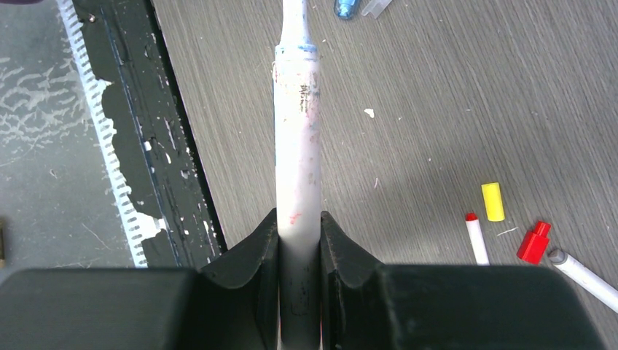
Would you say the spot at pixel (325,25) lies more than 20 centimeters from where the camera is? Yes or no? Yes.
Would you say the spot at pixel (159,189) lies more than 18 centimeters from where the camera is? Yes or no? Yes.
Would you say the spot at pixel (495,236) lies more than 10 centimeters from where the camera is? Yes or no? Yes.
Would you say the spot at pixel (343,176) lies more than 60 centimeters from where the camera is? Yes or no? No.
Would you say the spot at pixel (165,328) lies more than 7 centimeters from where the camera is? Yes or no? No.
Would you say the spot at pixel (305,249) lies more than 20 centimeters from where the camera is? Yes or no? No.
